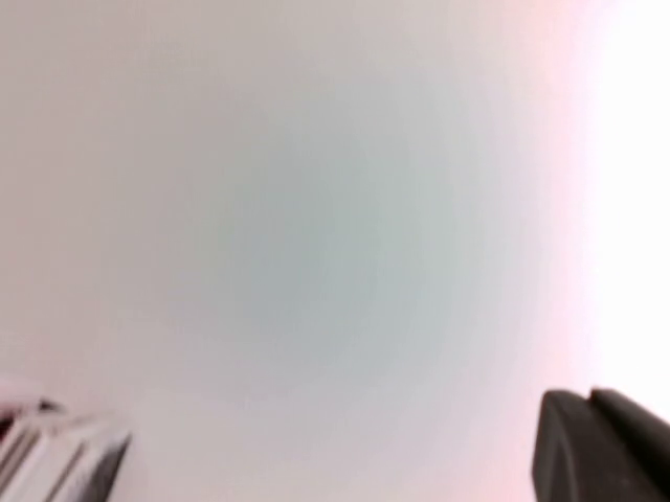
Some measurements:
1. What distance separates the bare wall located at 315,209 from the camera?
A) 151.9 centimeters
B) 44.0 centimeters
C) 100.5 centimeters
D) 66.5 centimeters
B) 44.0 centimeters
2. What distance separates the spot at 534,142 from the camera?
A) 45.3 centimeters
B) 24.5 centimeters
A) 45.3 centimeters
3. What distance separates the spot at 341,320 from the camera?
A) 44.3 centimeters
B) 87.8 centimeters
A) 44.3 centimeters
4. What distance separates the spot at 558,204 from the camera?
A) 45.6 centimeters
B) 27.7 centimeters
A) 45.6 centimeters
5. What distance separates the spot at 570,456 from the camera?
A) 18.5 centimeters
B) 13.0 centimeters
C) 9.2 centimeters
C) 9.2 centimeters
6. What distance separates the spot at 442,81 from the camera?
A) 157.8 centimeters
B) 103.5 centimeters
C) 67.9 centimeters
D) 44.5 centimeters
D) 44.5 centimeters
